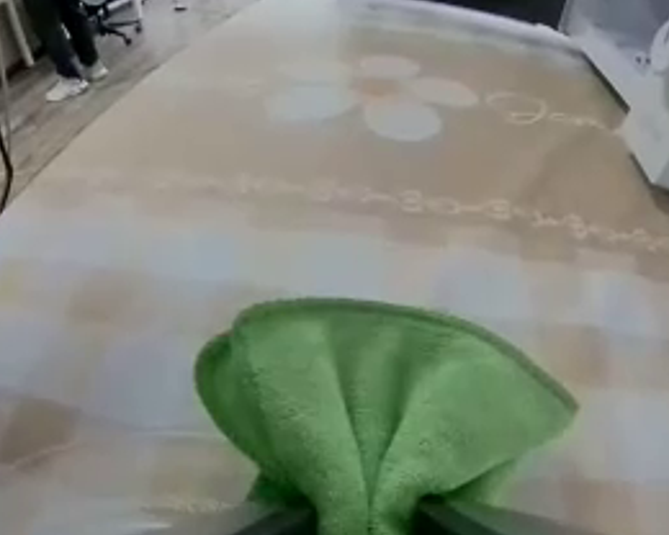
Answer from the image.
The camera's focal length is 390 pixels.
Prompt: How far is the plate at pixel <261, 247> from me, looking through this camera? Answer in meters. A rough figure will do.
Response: I can't spot any plate.

Prompt: Please identify which of the spot at <433, 361> and the spot at <461, 91> is nearest the camera.
Response: The spot at <433, 361> is in front.

Prompt: Work out which of the green microfibre cloth at pixel <371, 428> and the spot at <163, 225> is closer to the camera.
Response: That would be the green microfibre cloth at pixel <371, 428>.

Prompt: Give an estimate of the distance between the spot at <554, 358> and the spot at <176, 163>. Answer in meters. A rough figure will do.
Response: Looks like 0.25 m.

